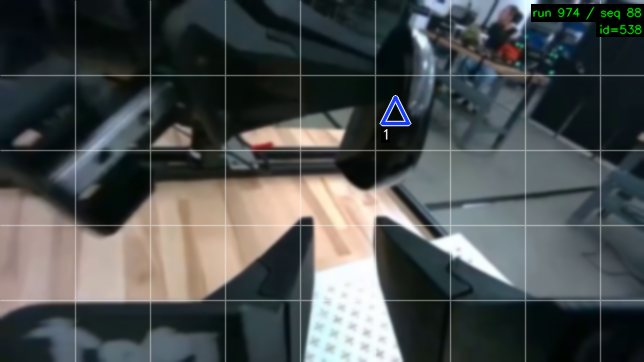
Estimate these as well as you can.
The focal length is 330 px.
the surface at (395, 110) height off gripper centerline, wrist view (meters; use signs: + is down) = -0.04
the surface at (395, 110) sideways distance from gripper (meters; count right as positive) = 0.02
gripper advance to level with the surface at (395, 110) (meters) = 0.03
